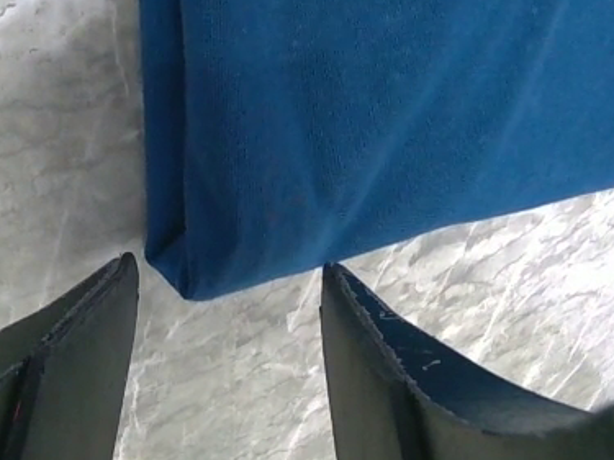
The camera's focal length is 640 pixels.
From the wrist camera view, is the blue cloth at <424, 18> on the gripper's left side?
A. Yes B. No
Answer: B.
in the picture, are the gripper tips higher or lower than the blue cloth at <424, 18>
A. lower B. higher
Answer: A.
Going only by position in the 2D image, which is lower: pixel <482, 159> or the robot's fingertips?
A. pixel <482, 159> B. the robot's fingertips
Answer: B.
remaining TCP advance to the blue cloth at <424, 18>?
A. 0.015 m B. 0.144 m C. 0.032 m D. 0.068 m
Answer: D.
